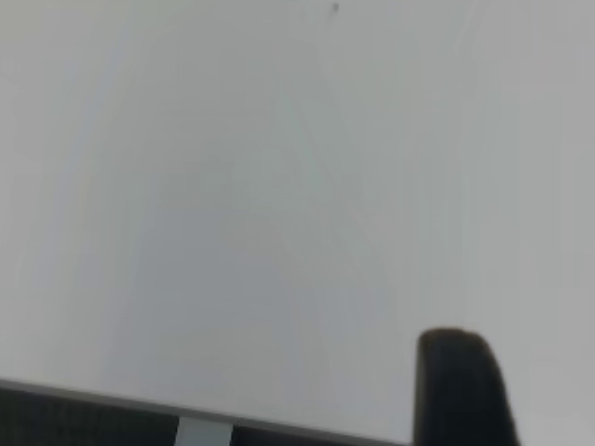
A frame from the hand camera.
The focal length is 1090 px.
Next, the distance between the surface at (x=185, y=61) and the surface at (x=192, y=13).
2.9 centimeters.

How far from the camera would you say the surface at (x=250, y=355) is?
48.3 centimeters.

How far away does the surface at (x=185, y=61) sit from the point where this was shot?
54.2 centimeters.

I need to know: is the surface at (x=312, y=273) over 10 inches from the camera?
Yes.

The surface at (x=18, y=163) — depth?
51.9 centimeters.

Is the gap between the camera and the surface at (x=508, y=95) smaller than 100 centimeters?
Yes.

